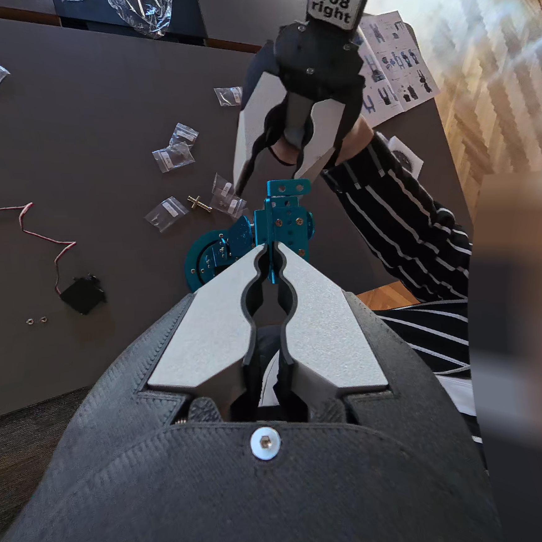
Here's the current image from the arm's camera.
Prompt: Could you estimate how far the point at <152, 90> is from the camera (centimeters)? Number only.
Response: 46.1

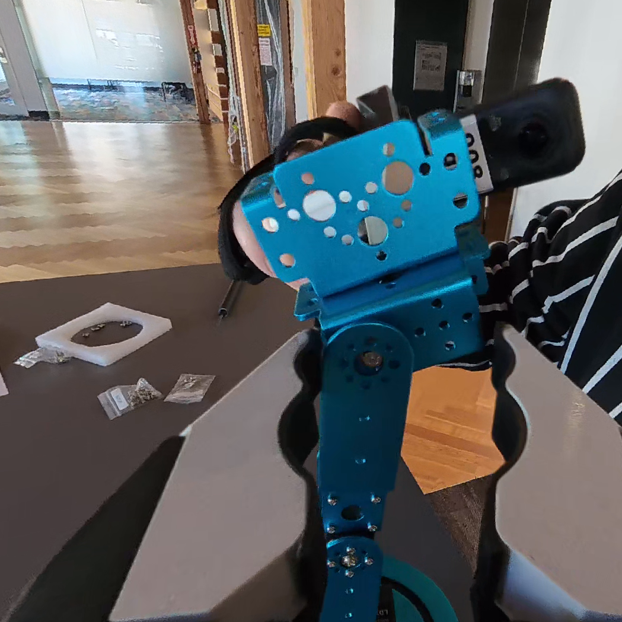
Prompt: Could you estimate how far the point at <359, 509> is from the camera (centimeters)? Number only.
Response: 15.0

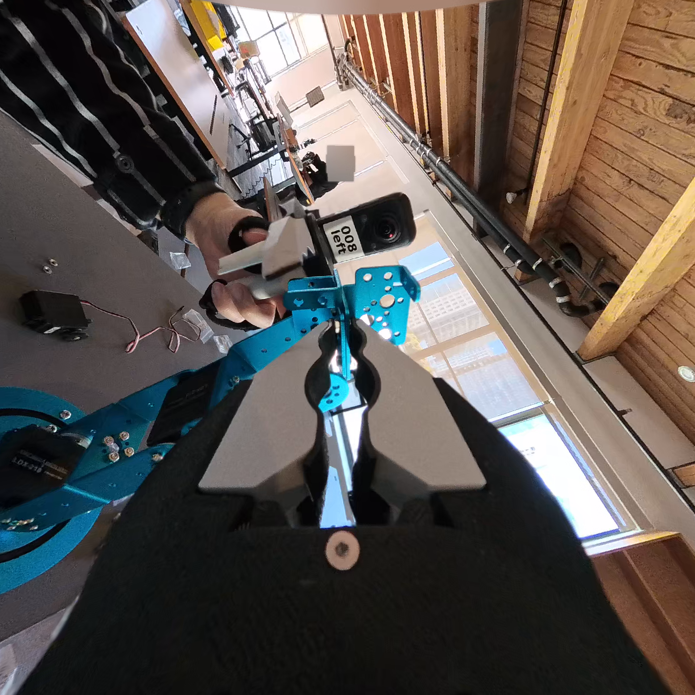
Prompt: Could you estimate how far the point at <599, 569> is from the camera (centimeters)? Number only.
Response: 233.6

